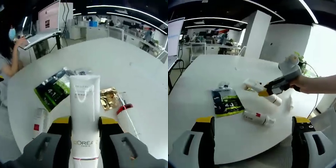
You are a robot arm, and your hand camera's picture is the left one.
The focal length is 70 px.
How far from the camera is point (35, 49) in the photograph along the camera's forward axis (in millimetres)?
1280

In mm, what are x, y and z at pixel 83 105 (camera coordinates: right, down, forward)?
(0, 33, 109)

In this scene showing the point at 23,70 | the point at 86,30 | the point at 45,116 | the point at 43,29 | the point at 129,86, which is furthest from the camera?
the point at 86,30

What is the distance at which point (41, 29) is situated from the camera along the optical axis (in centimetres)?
44.7

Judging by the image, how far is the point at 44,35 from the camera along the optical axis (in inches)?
13.41

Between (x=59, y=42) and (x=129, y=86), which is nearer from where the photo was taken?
(x=129, y=86)

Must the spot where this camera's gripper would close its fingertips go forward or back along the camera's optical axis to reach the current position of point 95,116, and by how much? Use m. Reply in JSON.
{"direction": "back", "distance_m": 0.024}

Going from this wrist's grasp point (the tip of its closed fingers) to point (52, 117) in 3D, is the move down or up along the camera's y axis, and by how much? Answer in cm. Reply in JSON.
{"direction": "down", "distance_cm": 3.0}

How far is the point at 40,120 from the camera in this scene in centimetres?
13.3

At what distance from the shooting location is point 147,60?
0.41m

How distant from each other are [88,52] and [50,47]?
1640 millimetres

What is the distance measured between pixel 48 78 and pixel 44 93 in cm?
6.7

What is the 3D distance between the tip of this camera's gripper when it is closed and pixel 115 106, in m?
0.09

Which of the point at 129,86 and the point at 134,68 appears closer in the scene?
the point at 129,86

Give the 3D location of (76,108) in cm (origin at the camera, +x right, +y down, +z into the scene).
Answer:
(-1.2, 3.8, 10.7)

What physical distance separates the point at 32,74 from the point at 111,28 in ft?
6.23

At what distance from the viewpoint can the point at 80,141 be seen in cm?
9.1

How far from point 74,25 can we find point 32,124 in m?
4.14

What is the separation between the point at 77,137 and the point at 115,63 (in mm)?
349

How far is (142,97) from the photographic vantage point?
19.7cm

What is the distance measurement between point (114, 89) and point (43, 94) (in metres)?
0.23

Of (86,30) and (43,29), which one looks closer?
(43,29)

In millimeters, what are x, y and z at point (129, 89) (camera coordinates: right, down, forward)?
(156, 19, 224)

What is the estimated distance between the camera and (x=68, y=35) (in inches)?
126.48

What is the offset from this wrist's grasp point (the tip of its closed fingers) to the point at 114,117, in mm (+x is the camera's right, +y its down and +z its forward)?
(62, 30, 37)

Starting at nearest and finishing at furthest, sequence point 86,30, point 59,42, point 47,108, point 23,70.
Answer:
1. point 47,108
2. point 23,70
3. point 59,42
4. point 86,30

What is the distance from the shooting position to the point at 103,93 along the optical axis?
0.21m
